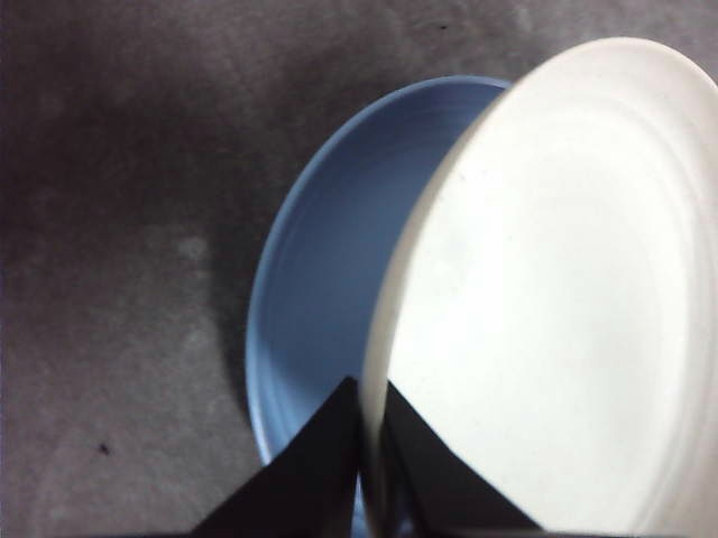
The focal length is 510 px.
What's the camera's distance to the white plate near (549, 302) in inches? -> 6.9in.
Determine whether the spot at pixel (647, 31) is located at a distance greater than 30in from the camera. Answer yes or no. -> No.
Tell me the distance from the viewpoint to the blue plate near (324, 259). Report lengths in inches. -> 7.3in.
